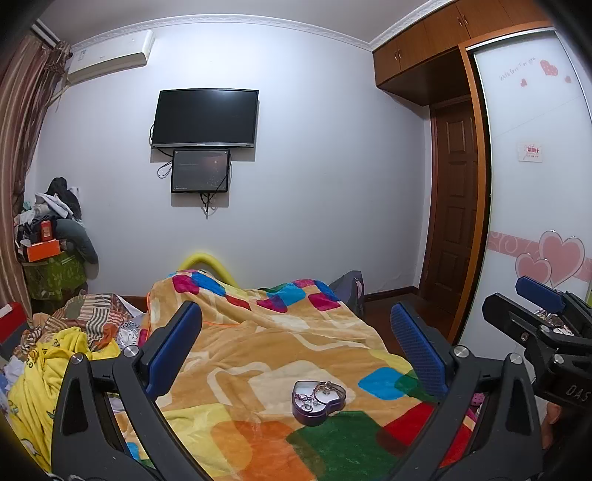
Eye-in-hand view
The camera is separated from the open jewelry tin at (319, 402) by 32.7 cm.
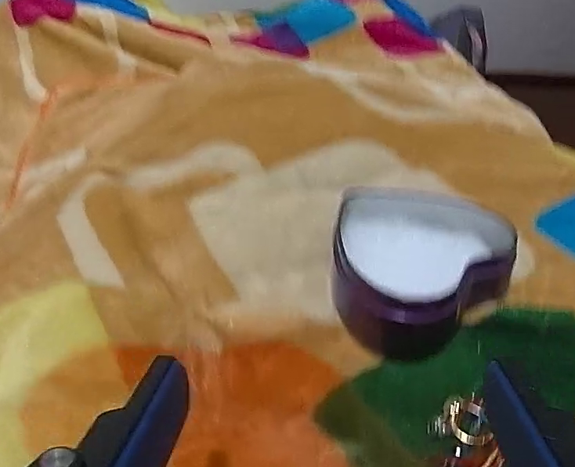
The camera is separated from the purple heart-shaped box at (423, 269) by 23.4 cm.
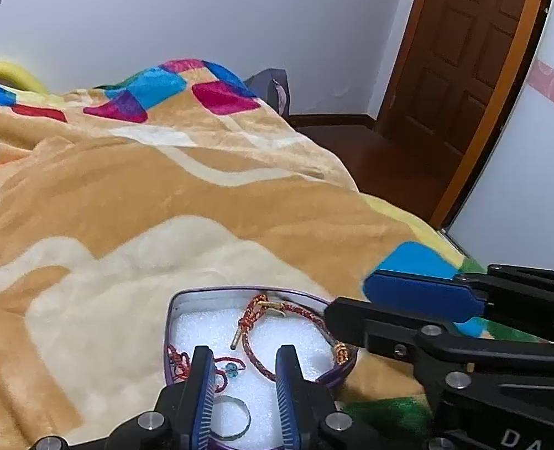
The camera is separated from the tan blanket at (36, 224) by 20.2 cm.
